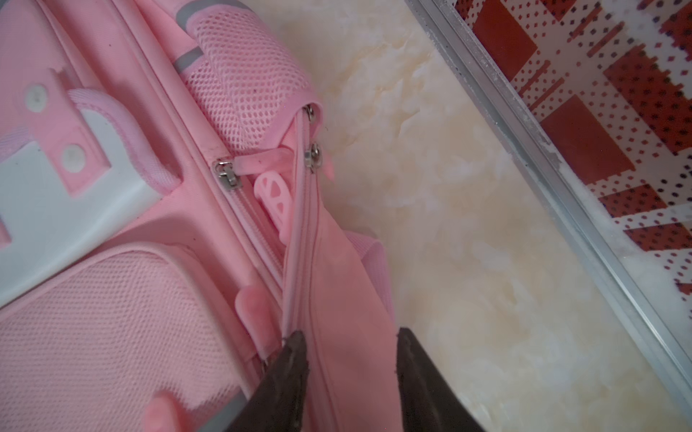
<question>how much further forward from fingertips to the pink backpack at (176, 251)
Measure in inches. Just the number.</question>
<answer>1.1</answer>
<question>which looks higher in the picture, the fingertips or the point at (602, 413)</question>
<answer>the fingertips</answer>
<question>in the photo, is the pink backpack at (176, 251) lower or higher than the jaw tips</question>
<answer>higher</answer>
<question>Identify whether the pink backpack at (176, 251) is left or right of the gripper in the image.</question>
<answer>left</answer>
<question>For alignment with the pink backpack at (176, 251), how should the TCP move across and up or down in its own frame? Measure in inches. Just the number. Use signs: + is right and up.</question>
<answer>-3.0, 1.0</answer>
